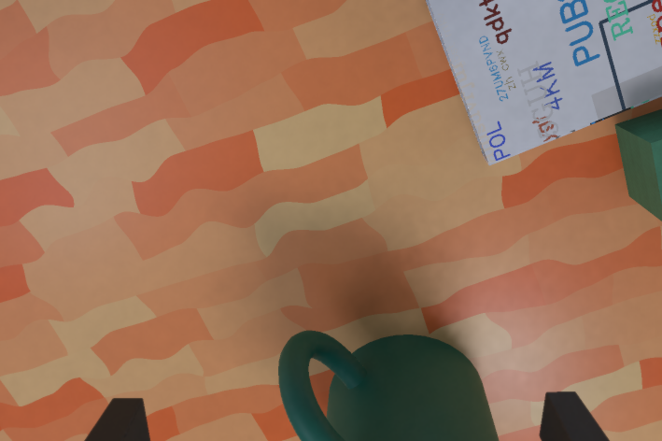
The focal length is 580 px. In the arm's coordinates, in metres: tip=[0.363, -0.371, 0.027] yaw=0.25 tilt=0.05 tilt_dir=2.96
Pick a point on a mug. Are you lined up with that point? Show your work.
Mug: pixel (386, 394)
Spot straight below the gripper: (356, 241)
Offset right in the image ≈ 0.012 m
Offset up in the image ≈ -0.043 m
Image right, in the arm's axes = (cos(yaw), sin(yaw)) = (cos(0.25), sin(0.25)) = (0.969, 0.247)
Image up, in the arm's axes = (-sin(yaw), cos(yaw)) = (-0.247, 0.969)
Move = offset right × image right + offset up × image up = 0.012 × (0.969, 0.247) + (-0.043) × (-0.247, 0.969) = (0.022, -0.039) m
New position = tip + move = (0.363, -0.371) + (0.022, -0.039) = (0.385, -0.410) m
Distance to move = √(0.022² + (-0.039)²) = 0.045 m
Lined up (within 0.02 m)? 0.045 ≥ 0.02, so no
